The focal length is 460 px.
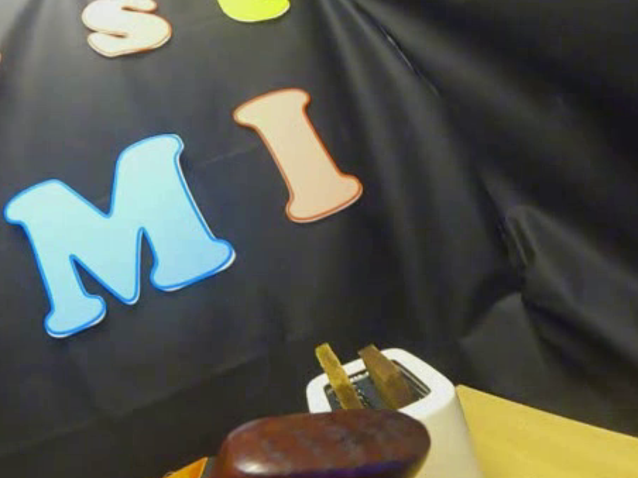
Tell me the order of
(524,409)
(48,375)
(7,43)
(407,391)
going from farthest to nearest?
(7,43) > (48,375) > (524,409) > (407,391)

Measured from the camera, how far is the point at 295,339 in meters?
0.75

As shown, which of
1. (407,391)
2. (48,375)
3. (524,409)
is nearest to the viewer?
(407,391)

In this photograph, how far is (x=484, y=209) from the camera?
33.11 inches

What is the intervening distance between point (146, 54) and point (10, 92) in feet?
0.97

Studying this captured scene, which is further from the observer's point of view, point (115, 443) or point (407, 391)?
point (115, 443)

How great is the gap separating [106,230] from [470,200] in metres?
0.67

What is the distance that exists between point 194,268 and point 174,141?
27.2cm

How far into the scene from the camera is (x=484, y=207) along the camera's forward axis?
842 millimetres

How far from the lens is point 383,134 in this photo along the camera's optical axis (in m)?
0.88

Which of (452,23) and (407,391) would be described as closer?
(407,391)

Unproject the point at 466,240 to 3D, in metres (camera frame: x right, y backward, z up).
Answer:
(0.283, -0.831, 0.001)

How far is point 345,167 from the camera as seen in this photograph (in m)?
0.86

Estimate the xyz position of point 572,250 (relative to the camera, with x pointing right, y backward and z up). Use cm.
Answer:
(45.3, -71.2, -1.3)

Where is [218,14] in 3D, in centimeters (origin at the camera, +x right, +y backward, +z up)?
(-21.0, -91.0, 59.7)

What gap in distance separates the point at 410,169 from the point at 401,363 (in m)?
0.54

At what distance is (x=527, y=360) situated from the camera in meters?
0.78

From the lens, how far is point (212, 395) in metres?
0.68

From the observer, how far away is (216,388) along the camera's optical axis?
681 millimetres

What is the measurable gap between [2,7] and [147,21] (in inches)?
15.66

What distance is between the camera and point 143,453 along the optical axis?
614 millimetres

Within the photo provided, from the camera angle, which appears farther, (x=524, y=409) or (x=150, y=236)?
(x=150, y=236)

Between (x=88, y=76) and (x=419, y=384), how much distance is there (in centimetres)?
85.0
